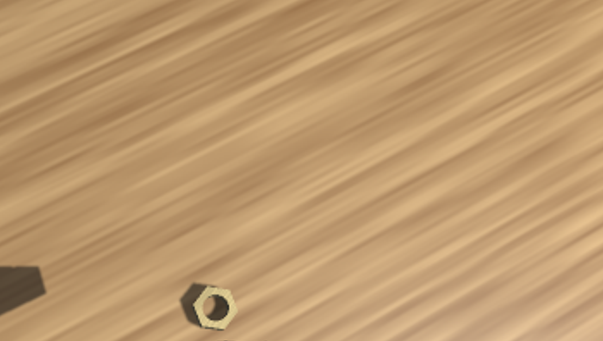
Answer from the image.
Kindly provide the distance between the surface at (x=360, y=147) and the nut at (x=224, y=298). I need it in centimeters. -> It's about 5.6cm.
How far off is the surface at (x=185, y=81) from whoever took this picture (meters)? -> I'd estimate 0.262m.
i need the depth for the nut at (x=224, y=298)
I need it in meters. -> Roughly 0.246m from the viewpoint.
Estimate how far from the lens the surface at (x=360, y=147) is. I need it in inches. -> Maybe 10.5in.
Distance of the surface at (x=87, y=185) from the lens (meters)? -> 0.250m from the camera.
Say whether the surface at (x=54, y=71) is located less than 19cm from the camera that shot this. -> no
